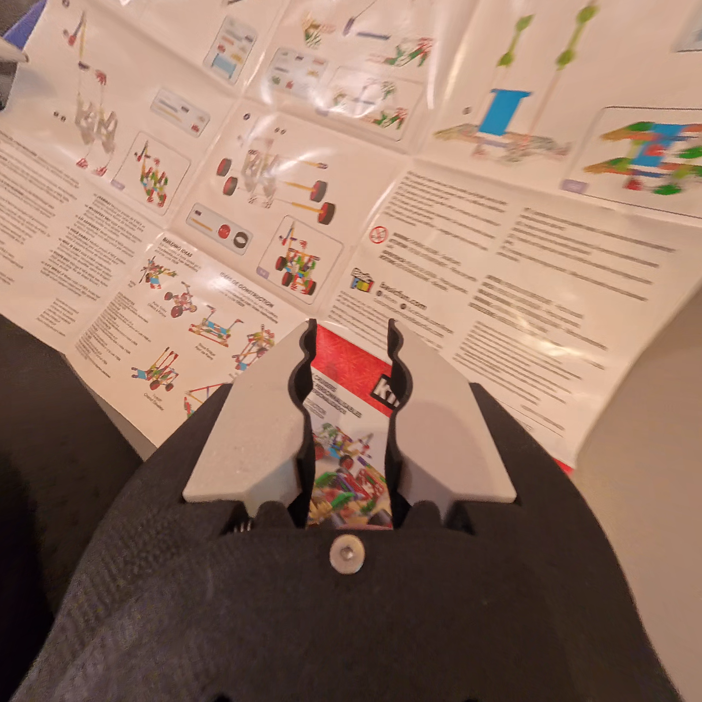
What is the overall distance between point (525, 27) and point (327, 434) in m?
0.289

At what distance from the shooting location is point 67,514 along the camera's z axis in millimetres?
223

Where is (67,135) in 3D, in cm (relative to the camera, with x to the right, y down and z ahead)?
(-29.4, -22.3, 30.5)

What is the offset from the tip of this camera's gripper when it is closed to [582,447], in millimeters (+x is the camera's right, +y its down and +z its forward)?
(129, 69, 12)

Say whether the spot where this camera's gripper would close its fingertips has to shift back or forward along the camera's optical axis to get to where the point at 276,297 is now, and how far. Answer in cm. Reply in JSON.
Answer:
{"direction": "forward", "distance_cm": 10.5}

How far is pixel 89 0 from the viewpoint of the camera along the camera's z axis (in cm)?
31.0

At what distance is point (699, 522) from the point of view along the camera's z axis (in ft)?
0.464

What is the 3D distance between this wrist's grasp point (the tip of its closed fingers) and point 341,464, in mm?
103

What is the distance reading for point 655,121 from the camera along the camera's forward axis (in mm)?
149

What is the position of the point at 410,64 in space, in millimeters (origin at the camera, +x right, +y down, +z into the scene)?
(45, -217, 223)

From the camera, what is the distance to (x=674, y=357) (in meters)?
0.166

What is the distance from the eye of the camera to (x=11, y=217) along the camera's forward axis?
295 mm

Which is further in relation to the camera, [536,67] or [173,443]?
[536,67]

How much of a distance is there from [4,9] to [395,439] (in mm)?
3838

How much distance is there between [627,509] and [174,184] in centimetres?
42.6

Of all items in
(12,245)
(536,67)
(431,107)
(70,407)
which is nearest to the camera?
(536,67)

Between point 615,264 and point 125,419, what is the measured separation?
1.209 ft

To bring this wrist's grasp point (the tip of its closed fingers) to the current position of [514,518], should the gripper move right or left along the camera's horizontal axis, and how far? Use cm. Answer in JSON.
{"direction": "right", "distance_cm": 3.2}

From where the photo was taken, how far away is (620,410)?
0.165 metres

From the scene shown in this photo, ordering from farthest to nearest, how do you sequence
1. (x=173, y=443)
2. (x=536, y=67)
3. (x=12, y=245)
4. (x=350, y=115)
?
1. (x=12, y=245)
2. (x=350, y=115)
3. (x=536, y=67)
4. (x=173, y=443)

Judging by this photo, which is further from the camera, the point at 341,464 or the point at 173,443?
the point at 341,464

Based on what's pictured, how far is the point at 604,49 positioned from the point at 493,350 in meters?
0.172

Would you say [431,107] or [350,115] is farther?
[350,115]

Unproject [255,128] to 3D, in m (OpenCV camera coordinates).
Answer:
(-0.089, -0.208, 0.276)

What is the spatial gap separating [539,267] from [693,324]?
3.42 inches

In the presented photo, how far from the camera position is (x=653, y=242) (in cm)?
15.6

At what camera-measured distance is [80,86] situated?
12.07 inches
